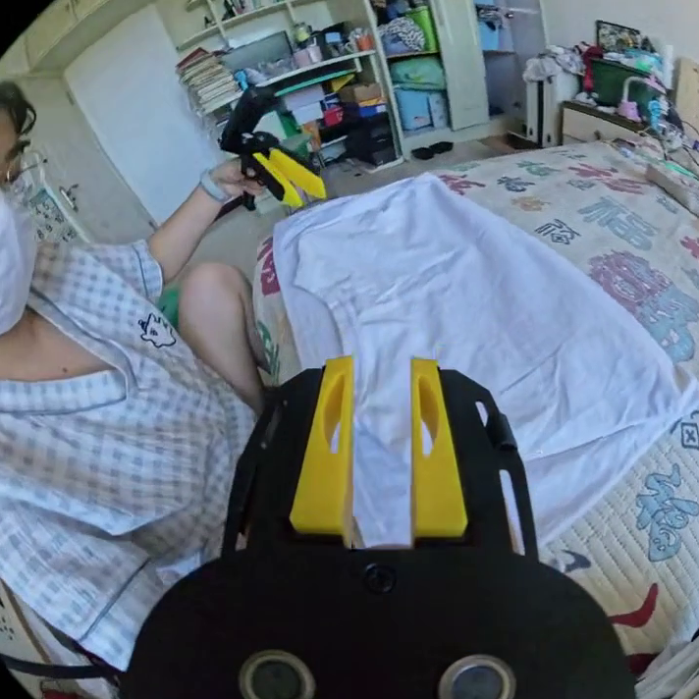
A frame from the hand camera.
Input: distance camera point [586, 331]
Report lengths in centimetres. Round it.
Output: around 26 cm
Input: What's the as-the-crow-flies distance from point [615, 485] to point [423, 137] in centimetres? Round it.
Output: around 265 cm
Input: Nearer to camera: point [480, 234], or point [615, 485]?
Output: point [615, 485]
